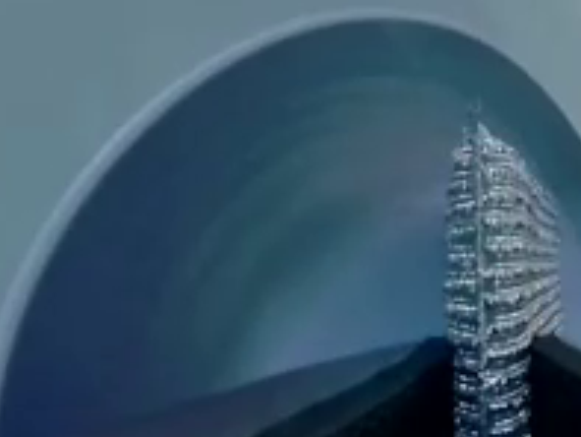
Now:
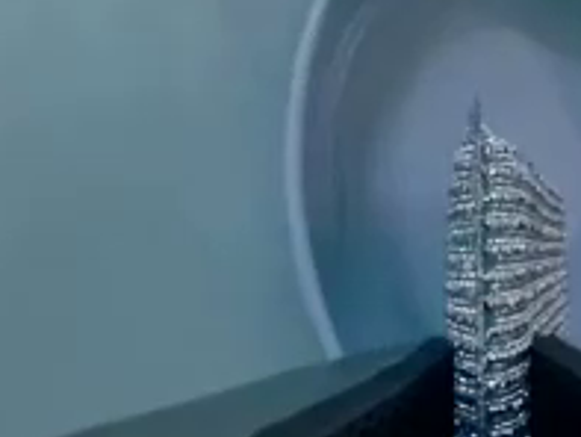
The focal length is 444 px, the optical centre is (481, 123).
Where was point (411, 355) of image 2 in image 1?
on the gripper
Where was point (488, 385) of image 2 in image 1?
on the gripper
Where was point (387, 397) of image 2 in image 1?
on the gripper
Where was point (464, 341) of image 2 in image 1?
on the gripper
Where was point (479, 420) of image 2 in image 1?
on the gripper
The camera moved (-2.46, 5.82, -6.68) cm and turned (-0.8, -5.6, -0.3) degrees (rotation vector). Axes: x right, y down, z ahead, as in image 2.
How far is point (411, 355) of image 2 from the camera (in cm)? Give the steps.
In image 1: it moves with the camera, so can't triangulate
Depth by eye ≈ 8.6 cm
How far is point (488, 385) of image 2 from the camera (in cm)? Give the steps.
In image 1: it moves with the camera, so can't triangulate
Depth by eye ≈ 8.6 cm
